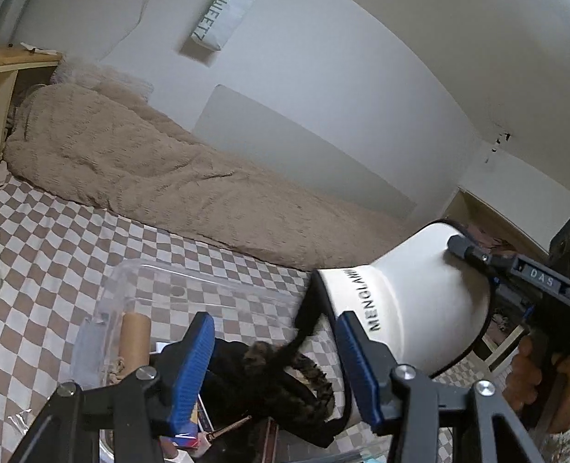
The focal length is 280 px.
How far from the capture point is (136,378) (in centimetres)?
7.2

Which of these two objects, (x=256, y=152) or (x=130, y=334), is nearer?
(x=130, y=334)

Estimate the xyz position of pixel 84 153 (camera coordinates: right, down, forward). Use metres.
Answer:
(-0.506, -0.205, 0.572)

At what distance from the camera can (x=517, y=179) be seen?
1.109 m

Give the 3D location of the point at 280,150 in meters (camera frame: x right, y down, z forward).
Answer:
(-0.017, -0.315, 1.072)

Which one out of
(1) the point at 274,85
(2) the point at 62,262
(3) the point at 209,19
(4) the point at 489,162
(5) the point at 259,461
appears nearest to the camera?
(5) the point at 259,461

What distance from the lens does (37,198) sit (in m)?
0.498

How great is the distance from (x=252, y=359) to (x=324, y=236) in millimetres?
637

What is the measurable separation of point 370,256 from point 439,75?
95.3 cm

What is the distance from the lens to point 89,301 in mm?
424

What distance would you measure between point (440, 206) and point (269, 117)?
1.147 meters

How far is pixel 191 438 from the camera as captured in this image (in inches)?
10.09

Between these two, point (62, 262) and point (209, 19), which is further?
point (209, 19)

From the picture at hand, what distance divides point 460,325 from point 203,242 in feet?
2.378

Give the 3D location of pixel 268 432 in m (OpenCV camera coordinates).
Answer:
(-0.020, 0.263, 0.307)

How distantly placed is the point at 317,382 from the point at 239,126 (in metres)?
0.871

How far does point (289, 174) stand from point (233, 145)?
260 millimetres

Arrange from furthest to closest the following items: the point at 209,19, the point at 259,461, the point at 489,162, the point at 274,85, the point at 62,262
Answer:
the point at 489,162, the point at 274,85, the point at 209,19, the point at 62,262, the point at 259,461

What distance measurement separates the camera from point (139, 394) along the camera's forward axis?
0.066 meters

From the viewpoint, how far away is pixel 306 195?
3.404 ft

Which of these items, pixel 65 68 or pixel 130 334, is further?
pixel 65 68

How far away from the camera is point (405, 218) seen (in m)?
1.465

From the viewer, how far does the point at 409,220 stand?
1488mm
